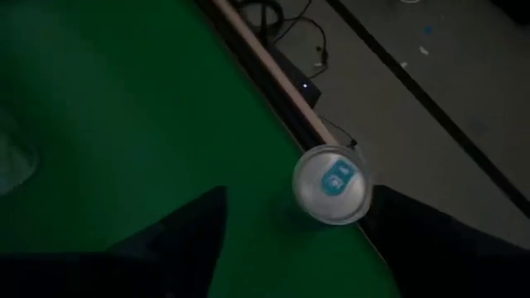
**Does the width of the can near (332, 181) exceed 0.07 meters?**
no

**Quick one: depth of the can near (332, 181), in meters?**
0.173

